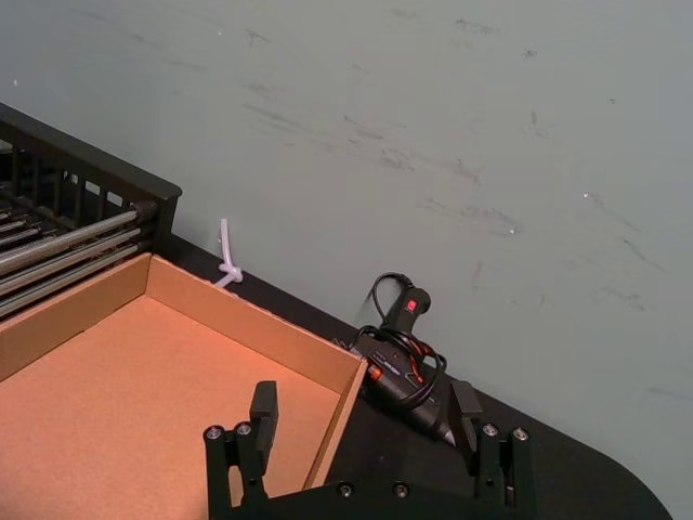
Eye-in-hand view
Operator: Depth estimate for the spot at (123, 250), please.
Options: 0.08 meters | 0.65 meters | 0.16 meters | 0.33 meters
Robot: 0.33 meters
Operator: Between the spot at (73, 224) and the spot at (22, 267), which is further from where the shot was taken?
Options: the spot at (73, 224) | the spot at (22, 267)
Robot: the spot at (73, 224)
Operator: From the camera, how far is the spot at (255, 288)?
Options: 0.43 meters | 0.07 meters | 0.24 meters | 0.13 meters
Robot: 0.43 meters
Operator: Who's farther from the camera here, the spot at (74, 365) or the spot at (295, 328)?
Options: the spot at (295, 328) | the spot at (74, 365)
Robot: the spot at (295, 328)
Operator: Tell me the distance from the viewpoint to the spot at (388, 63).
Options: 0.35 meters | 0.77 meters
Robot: 0.35 meters
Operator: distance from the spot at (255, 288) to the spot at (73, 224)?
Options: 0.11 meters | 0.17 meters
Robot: 0.17 meters
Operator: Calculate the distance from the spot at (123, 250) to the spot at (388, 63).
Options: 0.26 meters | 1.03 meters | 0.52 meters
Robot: 0.26 meters
